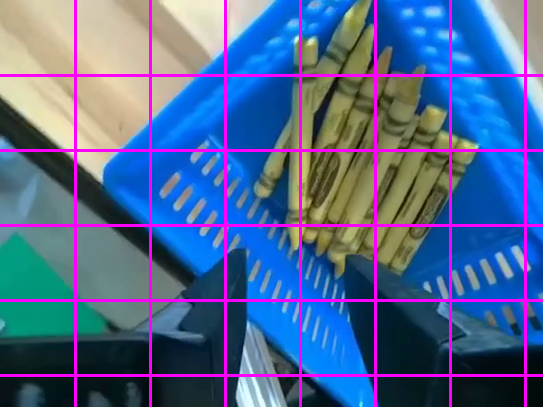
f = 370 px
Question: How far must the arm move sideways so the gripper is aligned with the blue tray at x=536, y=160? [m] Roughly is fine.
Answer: Right by 0.06 m.

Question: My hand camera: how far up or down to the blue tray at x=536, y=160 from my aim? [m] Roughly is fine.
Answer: Up by 0.03 m.

